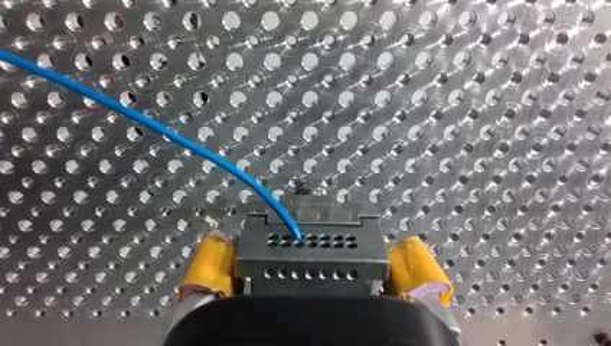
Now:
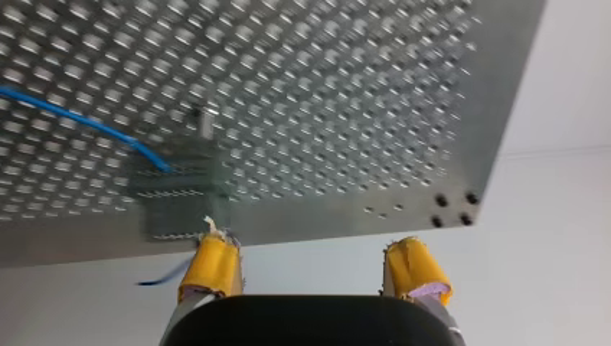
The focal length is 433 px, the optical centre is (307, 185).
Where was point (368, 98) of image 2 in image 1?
[522, 189]
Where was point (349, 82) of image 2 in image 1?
[500, 166]
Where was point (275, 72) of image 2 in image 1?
[408, 148]
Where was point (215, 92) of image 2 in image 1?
[330, 170]
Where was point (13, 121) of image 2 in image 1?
[83, 191]
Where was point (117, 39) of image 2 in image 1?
[226, 97]
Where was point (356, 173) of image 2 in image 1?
[493, 291]
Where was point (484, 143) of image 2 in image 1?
out of view
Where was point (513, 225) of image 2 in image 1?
out of view
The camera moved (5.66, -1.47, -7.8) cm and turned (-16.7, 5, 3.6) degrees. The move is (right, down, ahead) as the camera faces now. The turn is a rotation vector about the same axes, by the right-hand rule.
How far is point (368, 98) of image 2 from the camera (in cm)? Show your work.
Match in image 1: (522, 189)
Lens distortion: small
Corrected for the turn = (522, 189) rotated by (16.7, -5, -3.6) degrees = (481, 49)
Disparity in x = 481 - 368 = 113 px
Pixels from centre = 481 - 307 = 174 px
Depth = (focal length * move right - pixels from centre * move ahead) / disparity = (433 * 5.66 - 174 * (-7.8)) / 113 = (2450.78 - (-1357.2)) / 113 = 3807.98 / 113 = 33.7 cm
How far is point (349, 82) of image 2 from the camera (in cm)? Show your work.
Match in image 1: (500, 166)
Lens distortion: small
Corrected for the turn = (500, 166) rotated by (16.7, -5, -3.6) degrees = (461, 26)
Disparity in x = 461 - 349 = 112 px
Pixels from centre = 461 - 307 = 154 px
Depth = (focal length * move right - pixels from centre * move ahead) / disparity = (433 * 5.66 - 154 * (-7.8)) / 112 = (2450.78 - (-1201.2)) / 112 = 3651.98 / 112 = 32.6 cm
